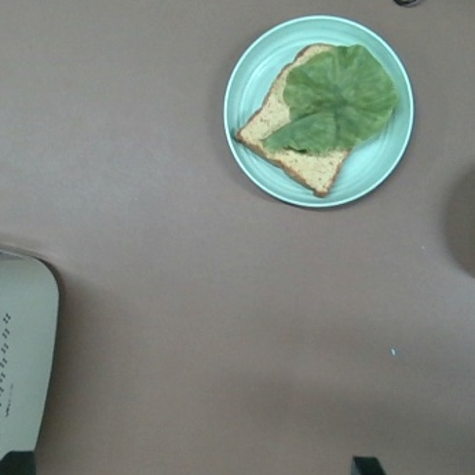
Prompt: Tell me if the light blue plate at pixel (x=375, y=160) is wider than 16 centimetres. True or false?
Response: true

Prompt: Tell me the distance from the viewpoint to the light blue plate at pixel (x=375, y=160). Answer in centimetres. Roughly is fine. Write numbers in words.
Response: fifty-eight centimetres

